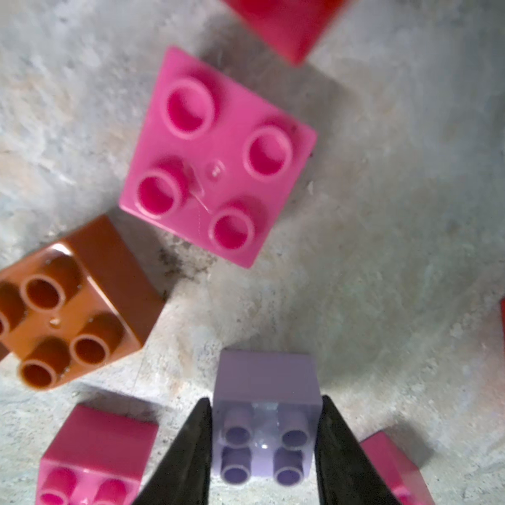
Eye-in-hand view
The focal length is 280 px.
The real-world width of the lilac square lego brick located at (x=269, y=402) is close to 31 mm.
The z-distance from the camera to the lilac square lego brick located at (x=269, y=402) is 81 mm.
